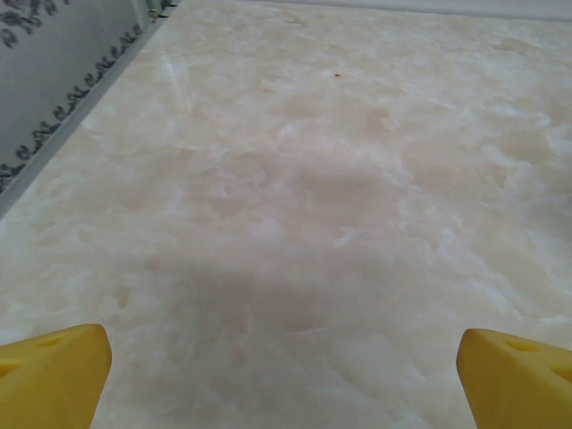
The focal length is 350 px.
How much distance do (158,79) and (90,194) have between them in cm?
13.8

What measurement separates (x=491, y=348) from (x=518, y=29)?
40.4 centimetres

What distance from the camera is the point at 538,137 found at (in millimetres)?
265

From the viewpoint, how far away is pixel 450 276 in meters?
0.20

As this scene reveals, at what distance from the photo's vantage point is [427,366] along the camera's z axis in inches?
6.82

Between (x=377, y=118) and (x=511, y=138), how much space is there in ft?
0.33

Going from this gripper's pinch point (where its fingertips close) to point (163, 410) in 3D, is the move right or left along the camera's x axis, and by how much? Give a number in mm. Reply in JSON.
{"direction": "left", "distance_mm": 57}

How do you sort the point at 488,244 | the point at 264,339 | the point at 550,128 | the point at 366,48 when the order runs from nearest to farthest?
the point at 264,339 < the point at 488,244 < the point at 550,128 < the point at 366,48

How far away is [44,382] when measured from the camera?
2.78 inches

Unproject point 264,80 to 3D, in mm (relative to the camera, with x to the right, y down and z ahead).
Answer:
(-14, -124, 318)

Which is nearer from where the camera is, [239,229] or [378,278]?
[378,278]

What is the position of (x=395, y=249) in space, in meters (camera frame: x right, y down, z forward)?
(0.070, 0.020, 0.213)

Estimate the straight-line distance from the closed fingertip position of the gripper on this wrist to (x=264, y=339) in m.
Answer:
0.10

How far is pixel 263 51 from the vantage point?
0.35 m

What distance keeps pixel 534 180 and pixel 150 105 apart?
0.30m

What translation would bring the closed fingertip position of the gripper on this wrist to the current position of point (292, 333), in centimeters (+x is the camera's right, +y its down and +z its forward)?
(0.6, 2.7, 9.2)

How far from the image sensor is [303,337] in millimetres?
184

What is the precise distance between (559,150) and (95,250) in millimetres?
331

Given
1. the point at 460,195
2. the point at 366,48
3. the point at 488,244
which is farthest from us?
the point at 366,48

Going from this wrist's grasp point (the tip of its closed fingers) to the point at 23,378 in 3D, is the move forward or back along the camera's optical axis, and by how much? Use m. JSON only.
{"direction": "back", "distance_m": 0.028}

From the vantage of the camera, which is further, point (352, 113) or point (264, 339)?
point (352, 113)

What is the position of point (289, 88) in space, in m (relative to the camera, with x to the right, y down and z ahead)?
(0.008, -0.115, 0.311)

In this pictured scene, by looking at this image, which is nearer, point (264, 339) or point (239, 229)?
point (264, 339)

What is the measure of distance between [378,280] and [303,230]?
5.5 centimetres

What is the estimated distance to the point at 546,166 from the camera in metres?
0.25

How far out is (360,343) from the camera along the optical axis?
18.1 centimetres

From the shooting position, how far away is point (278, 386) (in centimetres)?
17.1
